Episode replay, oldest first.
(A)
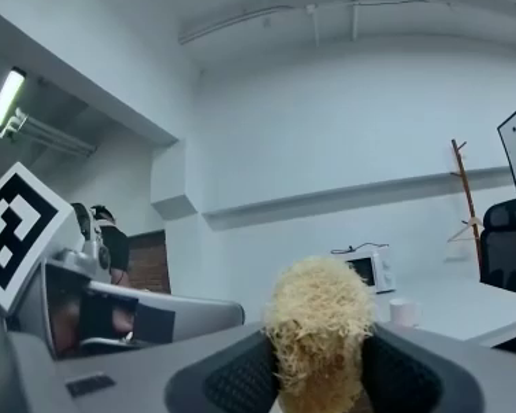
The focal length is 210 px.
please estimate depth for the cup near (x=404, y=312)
0.48 m.
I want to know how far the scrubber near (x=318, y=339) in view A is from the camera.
0.08 m.
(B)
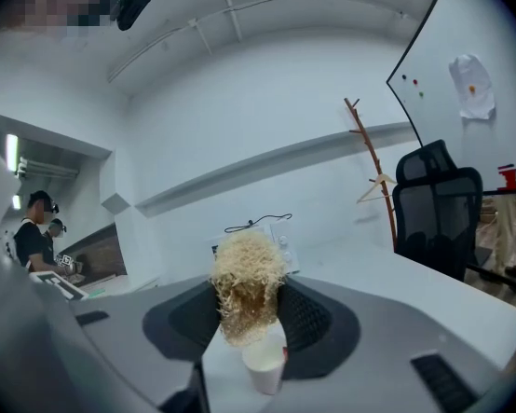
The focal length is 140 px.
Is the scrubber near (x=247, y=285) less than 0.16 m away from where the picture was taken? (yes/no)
Yes.
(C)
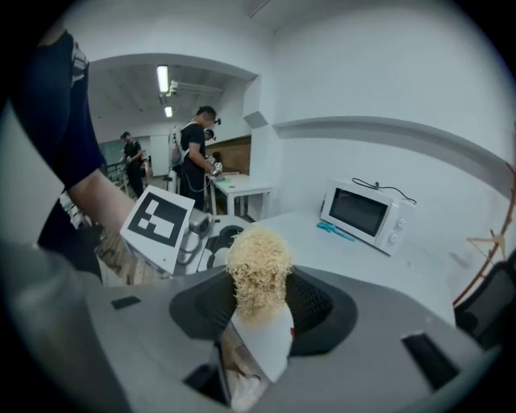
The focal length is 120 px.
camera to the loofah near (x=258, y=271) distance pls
0.09 m.
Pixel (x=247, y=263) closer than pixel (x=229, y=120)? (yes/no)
Yes.
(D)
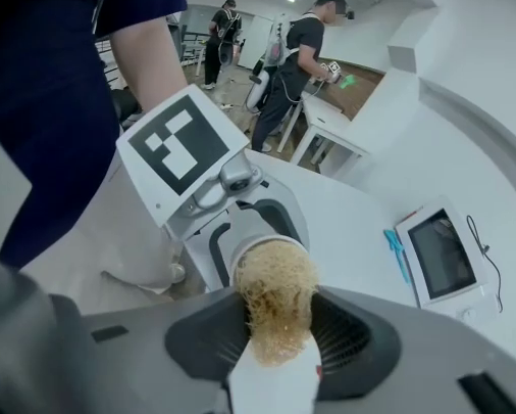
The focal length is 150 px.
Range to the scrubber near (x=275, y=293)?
0.09 m.
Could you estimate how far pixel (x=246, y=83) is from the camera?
2.98 m.
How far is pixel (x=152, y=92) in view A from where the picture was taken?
1.61 m.
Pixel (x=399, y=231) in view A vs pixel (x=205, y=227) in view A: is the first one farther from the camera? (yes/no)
No.
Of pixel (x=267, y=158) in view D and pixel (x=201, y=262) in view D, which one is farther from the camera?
Pixel (x=267, y=158) in view D.
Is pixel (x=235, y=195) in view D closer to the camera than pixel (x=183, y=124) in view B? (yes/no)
Yes.
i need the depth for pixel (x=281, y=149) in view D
1.77 m.
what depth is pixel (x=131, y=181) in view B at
1.14 m.
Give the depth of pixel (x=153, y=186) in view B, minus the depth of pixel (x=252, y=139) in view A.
-0.67 m.
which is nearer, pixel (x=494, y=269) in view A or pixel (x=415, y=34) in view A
Pixel (x=494, y=269) in view A.
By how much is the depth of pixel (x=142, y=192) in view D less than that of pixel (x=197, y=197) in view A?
1.72 m.
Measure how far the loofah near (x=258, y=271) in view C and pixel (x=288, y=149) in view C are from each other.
1.47 m.
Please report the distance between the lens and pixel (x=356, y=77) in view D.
1.53 m.
